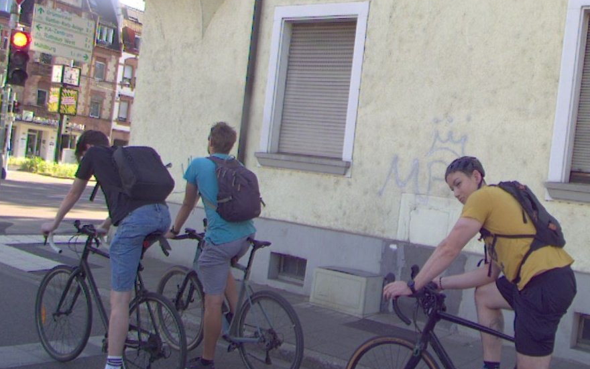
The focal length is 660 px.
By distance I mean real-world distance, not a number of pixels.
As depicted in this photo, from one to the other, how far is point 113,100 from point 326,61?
2518 inches

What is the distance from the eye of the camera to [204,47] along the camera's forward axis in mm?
9876

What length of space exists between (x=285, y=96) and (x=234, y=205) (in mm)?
4235

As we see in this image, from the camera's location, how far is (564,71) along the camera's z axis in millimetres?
6484

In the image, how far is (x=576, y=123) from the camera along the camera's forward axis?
6521 mm

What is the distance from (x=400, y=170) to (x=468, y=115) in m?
1.04

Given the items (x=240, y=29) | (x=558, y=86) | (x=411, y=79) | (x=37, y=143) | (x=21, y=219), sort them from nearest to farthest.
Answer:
(x=558, y=86) → (x=411, y=79) → (x=240, y=29) → (x=21, y=219) → (x=37, y=143)

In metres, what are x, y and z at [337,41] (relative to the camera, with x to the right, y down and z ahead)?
(0.57, -1.77, 8.59)

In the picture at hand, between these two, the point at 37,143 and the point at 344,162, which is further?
the point at 37,143

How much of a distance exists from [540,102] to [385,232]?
91.2 inches

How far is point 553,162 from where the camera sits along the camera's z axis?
6531 mm

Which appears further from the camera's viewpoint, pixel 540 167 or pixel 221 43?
pixel 221 43

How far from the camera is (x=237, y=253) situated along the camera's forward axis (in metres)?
5.12

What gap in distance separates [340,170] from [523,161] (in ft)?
7.56

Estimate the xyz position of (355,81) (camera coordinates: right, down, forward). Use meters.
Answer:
(0.76, -1.22, 8.13)

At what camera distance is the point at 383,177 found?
784cm

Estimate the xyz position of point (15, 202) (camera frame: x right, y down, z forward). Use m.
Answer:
(-7.23, 0.47, 18.68)

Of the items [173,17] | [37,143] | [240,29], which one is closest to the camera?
[240,29]

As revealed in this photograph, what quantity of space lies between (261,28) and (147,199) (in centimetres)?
521

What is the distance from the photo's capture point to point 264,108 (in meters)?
9.10

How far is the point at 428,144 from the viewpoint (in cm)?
748

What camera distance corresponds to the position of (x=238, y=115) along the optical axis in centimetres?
941
